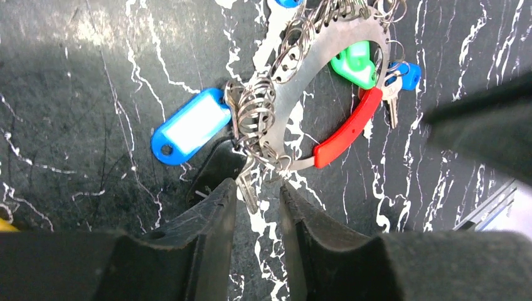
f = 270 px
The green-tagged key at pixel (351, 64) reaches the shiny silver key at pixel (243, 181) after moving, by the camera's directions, 0.074 metres left, 0.079 metres down and 0.016 metres back.
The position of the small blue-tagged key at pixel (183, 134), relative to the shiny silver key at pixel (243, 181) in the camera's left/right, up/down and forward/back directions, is 0.029 metres left, 0.027 metres up and 0.031 metres back.
